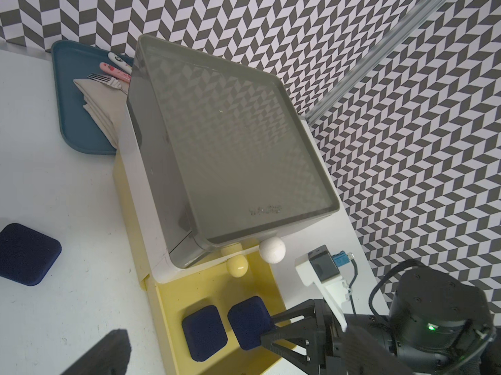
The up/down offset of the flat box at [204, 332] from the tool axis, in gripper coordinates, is 21.9cm down.
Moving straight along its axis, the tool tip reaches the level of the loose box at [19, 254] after 14.9cm.
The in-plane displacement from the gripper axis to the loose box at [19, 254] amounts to 24.0cm to the left and 7.7cm down.
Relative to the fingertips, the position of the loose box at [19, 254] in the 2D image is higher.
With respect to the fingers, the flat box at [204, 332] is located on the left.
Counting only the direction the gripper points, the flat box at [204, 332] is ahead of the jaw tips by 15.8cm.
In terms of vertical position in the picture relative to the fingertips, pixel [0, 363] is further down.
